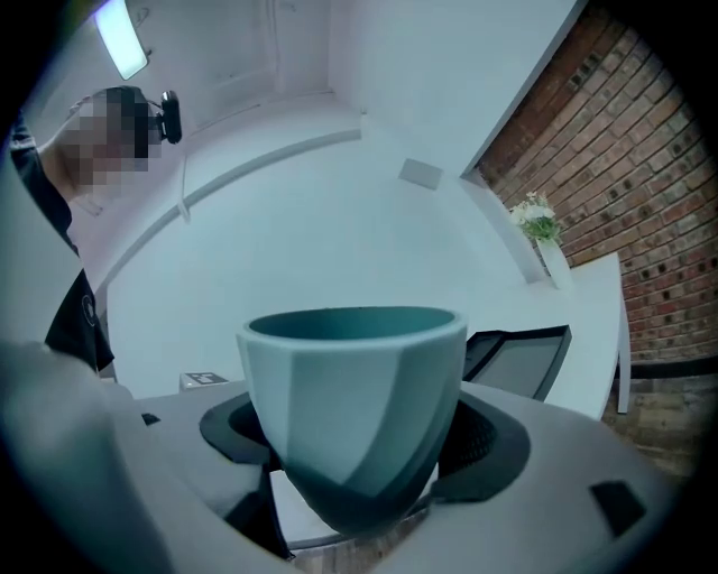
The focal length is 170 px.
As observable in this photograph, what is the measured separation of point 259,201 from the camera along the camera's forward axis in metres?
0.76

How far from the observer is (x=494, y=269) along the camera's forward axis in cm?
75.0

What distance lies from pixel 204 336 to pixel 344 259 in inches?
28.50

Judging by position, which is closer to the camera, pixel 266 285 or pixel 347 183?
pixel 266 285

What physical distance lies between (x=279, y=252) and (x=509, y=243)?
108.6 cm

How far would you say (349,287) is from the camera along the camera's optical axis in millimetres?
697

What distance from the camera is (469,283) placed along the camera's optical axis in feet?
2.46

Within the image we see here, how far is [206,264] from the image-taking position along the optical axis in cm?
65.3

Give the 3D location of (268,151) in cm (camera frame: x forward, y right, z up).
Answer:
(79.1, -55.6, 83.5)

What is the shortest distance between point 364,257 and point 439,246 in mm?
387

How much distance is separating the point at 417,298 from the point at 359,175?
747 mm

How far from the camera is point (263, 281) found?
26.19 inches

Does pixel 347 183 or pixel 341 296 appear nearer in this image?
pixel 341 296

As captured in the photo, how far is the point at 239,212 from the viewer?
0.73 meters

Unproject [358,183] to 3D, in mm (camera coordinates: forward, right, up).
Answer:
(839, -8, 577)

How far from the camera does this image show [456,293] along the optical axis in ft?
2.40

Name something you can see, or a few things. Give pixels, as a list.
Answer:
- cup (355, 410)
